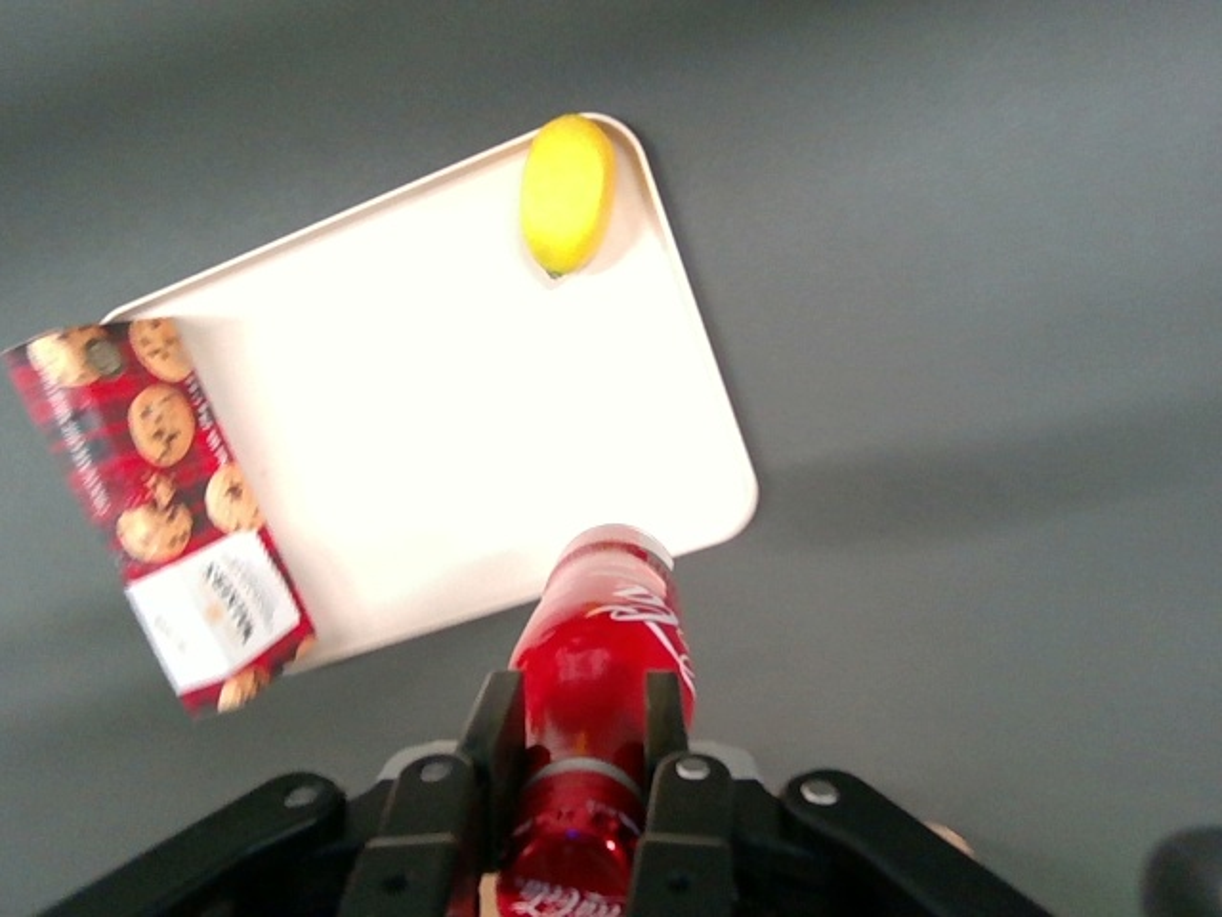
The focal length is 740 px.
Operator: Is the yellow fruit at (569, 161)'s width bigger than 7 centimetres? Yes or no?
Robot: No
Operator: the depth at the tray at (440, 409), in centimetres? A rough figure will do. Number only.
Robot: 45
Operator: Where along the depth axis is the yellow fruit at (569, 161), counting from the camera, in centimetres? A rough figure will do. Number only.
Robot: 37
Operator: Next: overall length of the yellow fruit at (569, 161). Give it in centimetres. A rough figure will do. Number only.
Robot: 8
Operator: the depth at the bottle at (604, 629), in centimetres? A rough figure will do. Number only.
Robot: 18
